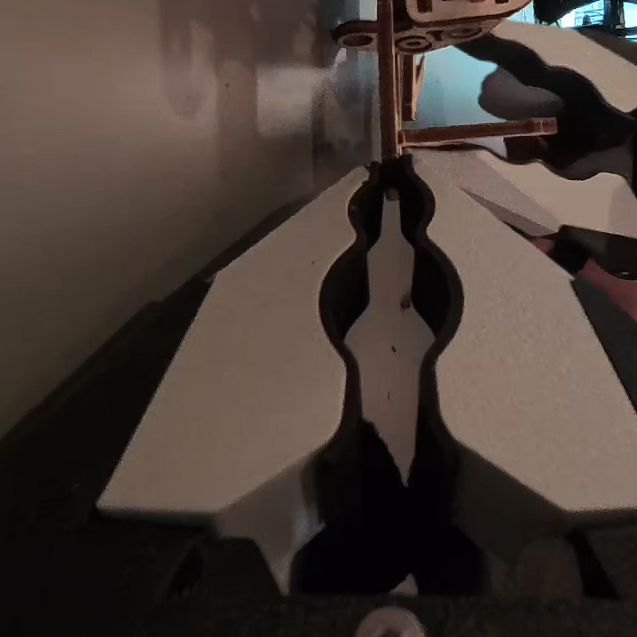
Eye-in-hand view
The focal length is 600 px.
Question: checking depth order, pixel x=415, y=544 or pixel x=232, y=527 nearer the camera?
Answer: Pixel x=232, y=527.

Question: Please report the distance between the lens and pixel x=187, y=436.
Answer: 3.1 inches.

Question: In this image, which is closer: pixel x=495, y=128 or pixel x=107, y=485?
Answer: Pixel x=107, y=485.

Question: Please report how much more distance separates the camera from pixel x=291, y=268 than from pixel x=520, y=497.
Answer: 1.3 inches.

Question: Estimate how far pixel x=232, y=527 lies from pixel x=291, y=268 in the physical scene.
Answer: 1.7 inches.

